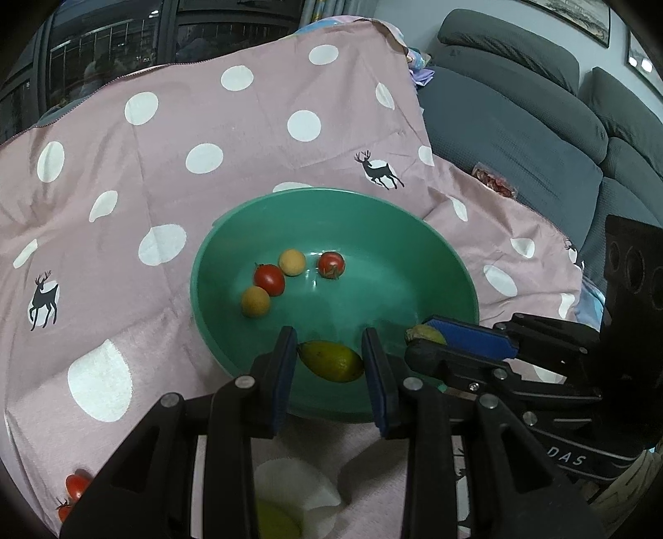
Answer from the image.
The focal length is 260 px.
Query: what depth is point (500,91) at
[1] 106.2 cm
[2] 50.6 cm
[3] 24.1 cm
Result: 2
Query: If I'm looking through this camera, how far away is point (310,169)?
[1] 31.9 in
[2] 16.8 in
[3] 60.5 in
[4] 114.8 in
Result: 2
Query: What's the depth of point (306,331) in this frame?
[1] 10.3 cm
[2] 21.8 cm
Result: 2
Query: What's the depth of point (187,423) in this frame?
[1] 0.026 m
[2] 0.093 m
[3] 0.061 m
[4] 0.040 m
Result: 3
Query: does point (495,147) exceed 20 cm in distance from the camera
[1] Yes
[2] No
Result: 1
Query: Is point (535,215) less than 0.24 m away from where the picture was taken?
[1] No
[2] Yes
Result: 1
